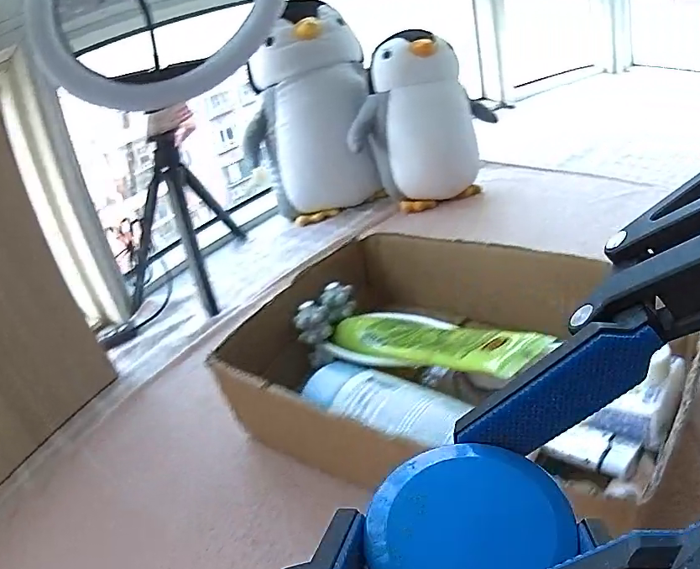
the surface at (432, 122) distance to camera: 54.6 cm
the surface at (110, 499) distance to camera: 30.8 cm
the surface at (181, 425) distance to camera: 35.6 cm
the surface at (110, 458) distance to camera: 34.8 cm
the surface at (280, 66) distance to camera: 58.6 cm
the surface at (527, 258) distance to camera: 32.1 cm
